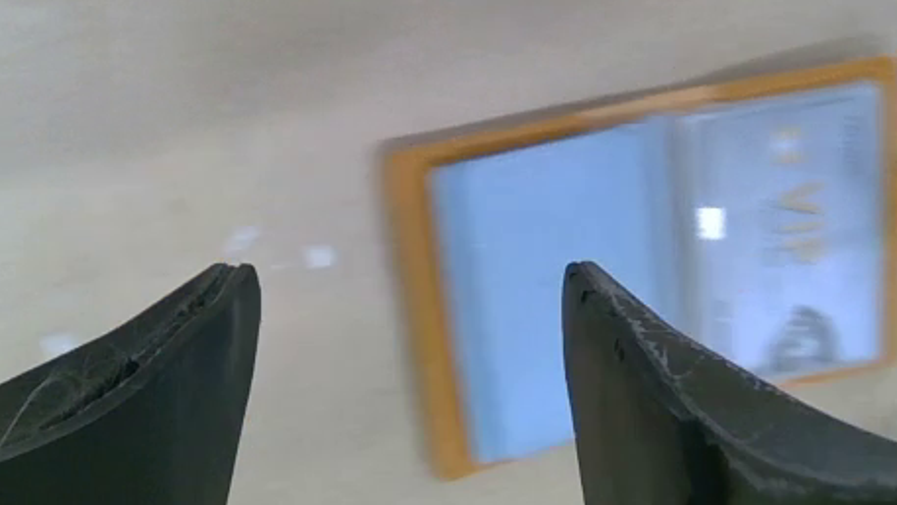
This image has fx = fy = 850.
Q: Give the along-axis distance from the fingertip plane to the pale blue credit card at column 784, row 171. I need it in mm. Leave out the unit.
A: 79
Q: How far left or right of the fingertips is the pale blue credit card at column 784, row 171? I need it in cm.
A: 11 to the right
